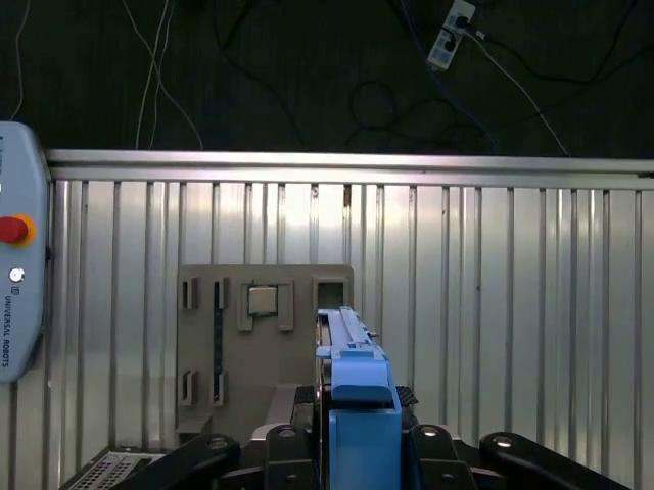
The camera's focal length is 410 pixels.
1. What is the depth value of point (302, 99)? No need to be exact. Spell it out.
one hundred thirty-three centimetres
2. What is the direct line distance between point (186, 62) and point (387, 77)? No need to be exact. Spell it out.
sixty-seven centimetres
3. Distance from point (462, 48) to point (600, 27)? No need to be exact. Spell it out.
forty-eight centimetres
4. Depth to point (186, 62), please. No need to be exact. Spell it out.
one hundred thirty-three centimetres
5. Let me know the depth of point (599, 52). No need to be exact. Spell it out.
one hundred thirty-six centimetres
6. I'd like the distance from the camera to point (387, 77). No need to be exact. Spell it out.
one hundred thirty-three centimetres
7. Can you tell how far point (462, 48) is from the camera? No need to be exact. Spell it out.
one hundred thirty-four centimetres
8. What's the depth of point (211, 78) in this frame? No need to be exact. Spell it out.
one hundred thirty-three centimetres
